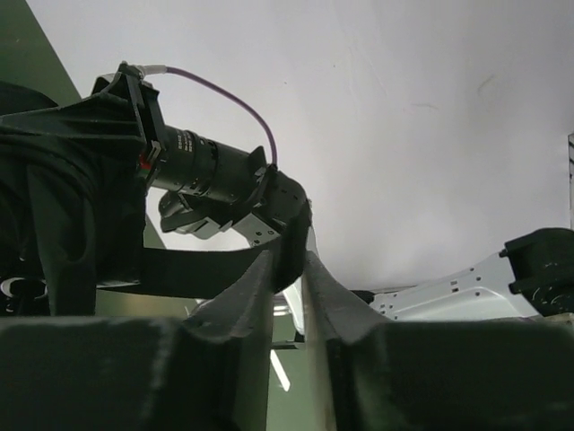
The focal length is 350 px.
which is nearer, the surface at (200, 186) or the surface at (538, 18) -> surface at (200, 186)
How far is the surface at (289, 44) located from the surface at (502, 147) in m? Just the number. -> 0.424
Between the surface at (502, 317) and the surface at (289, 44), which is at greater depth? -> surface at (289, 44)
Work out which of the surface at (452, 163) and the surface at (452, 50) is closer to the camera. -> surface at (452, 50)
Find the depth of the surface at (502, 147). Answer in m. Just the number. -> 0.621
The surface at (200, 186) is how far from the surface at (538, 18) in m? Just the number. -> 0.561
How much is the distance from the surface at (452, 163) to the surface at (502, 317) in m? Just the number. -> 0.348
